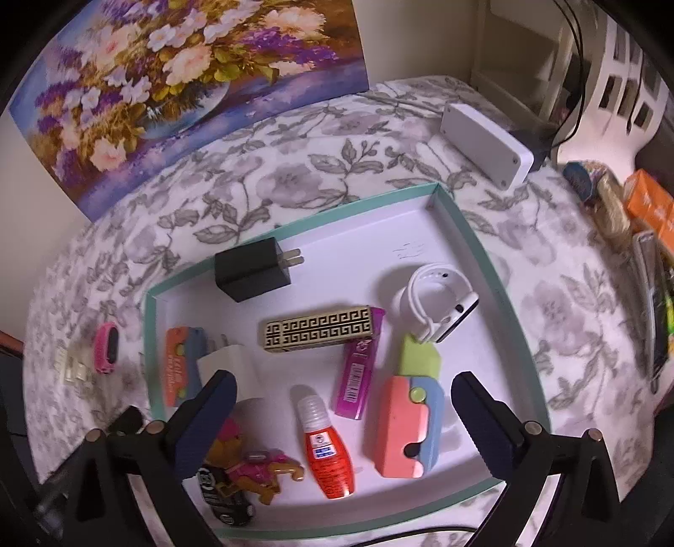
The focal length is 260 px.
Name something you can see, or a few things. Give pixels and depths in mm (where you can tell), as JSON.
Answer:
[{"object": "teal-rimmed tray", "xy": [481, 254], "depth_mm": 173}, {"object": "flower painting", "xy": [168, 84]}]

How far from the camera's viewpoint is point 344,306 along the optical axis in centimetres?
19.9

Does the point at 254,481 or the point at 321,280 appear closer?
the point at 254,481

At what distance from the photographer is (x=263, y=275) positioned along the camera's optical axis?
0.607 ft

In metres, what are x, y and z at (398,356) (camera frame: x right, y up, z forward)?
(0.041, -0.043, 0.180)

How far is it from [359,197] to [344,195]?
0.015m

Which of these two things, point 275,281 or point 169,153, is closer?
point 275,281

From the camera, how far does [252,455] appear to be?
14.4cm

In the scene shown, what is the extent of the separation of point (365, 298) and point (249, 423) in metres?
0.134

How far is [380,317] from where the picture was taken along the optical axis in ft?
0.604

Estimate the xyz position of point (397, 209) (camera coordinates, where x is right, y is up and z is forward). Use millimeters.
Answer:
(49, 76, 213)

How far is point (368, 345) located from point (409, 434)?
0.067 m

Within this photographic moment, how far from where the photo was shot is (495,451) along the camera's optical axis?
0.064 meters

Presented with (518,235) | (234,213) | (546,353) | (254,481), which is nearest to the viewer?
(254,481)

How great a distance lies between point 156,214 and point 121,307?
0.137 meters

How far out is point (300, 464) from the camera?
0.161 m

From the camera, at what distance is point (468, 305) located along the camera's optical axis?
5.82 inches

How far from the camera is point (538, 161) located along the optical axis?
207 millimetres
